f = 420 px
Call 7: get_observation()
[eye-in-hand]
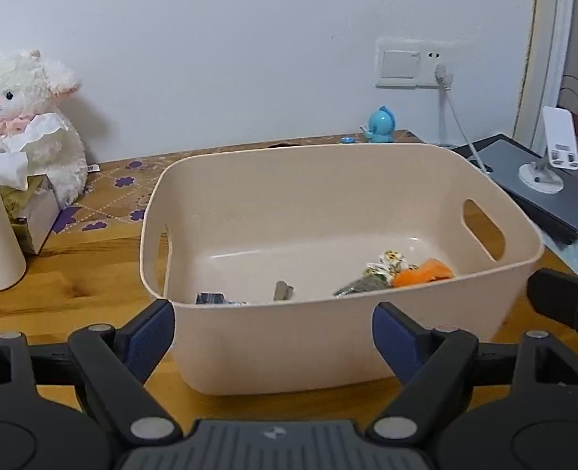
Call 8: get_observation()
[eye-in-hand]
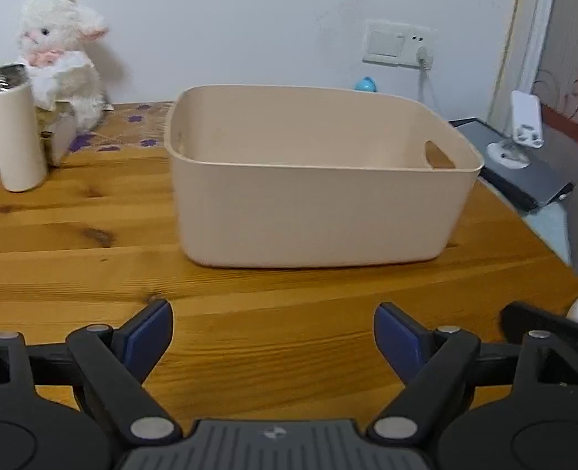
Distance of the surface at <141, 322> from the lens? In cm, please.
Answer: approx. 12.0 centimetres
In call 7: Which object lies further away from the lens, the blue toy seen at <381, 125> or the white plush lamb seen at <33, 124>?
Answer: the blue toy
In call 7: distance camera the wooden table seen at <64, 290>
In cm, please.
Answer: approx. 39.8 centimetres
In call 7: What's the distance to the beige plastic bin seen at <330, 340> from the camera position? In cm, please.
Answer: approx. 25.8 centimetres
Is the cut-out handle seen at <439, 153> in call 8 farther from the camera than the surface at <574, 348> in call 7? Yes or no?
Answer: yes
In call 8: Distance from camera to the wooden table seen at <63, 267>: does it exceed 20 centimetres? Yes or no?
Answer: yes
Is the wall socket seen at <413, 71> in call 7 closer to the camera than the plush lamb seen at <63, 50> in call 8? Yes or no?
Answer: no
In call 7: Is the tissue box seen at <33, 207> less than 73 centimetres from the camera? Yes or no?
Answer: yes
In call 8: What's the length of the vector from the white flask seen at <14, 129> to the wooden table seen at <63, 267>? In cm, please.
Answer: approx. 19.3 centimetres
